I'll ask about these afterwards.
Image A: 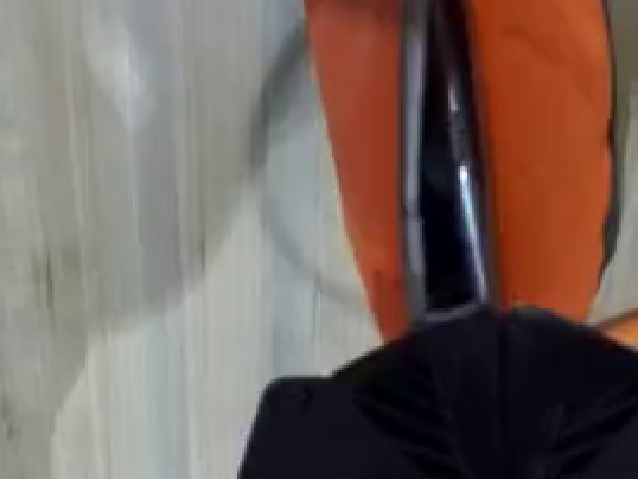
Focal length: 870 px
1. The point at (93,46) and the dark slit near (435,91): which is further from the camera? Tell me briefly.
It would be the point at (93,46).
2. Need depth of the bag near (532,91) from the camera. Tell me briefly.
It's 21.0 cm away.
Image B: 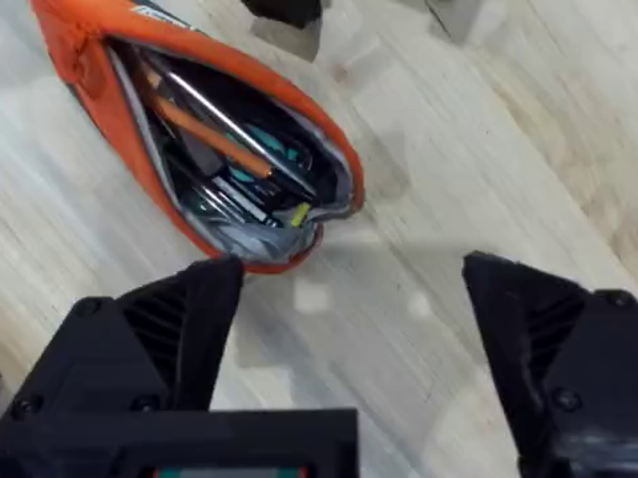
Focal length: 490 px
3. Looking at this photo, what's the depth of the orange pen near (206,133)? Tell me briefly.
Looks like 31.6 cm.
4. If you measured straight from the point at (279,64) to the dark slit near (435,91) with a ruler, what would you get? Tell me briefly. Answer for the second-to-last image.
Just about 11.1 cm.
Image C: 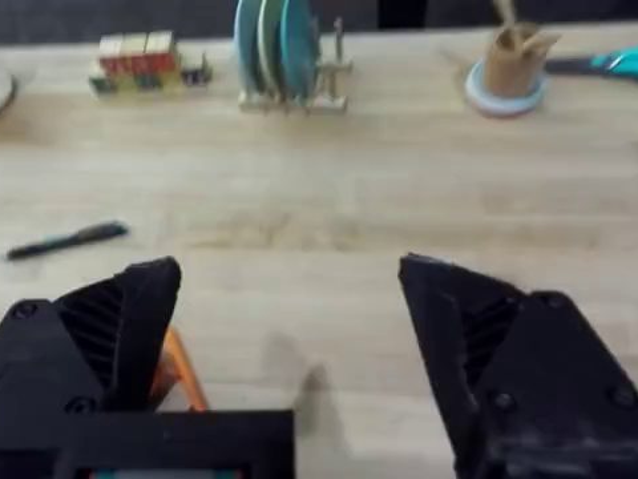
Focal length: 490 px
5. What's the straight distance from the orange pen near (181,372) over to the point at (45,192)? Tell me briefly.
Around 28.3 cm, point to point.
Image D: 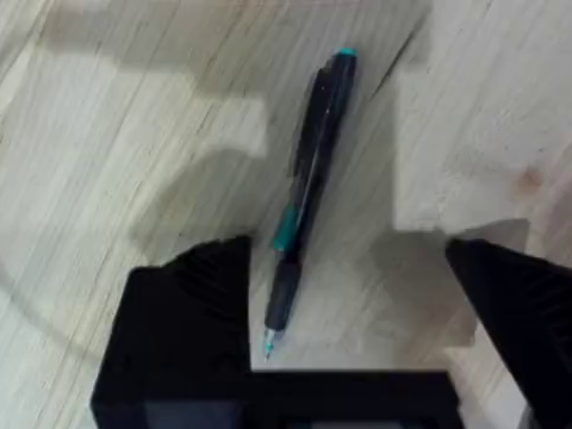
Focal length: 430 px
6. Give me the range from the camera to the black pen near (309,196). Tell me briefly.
I'd estimate 19.4 cm.
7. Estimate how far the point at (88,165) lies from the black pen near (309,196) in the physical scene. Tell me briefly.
Around 9.9 cm, point to point.
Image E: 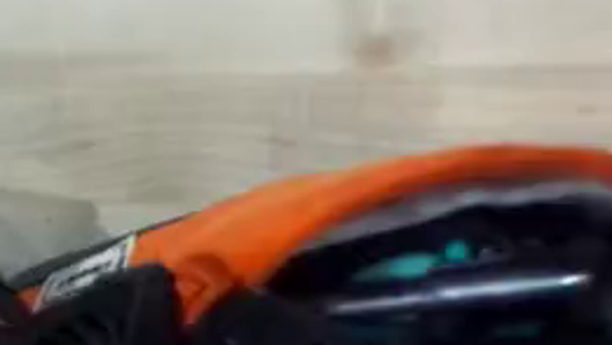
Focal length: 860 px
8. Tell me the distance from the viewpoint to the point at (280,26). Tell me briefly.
About 30.7 cm.
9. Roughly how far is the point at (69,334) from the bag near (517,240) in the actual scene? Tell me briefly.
roughly 11.5 cm
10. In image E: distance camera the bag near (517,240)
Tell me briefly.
I'd estimate 21.5 cm.
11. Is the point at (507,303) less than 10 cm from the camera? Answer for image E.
No
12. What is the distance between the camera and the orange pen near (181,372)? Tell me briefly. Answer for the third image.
It's roughly 44.0 cm from the lens.
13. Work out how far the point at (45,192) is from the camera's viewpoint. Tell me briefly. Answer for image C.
The camera is 54.7 cm from the point at (45,192).
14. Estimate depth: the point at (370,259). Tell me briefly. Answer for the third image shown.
The depth is 48.5 cm.
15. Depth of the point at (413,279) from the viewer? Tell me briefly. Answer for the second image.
About 36.3 cm from the camera.
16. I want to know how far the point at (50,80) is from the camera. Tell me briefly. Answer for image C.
Somewhere near 63.3 cm.
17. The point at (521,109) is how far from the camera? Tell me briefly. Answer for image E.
It's about 28.5 cm away.
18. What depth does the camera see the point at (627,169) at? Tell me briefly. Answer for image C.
51.4 cm.
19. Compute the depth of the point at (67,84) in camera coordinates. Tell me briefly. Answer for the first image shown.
33.2 cm or so.
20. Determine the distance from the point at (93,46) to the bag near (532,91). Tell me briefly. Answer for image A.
It's about 17.4 cm.
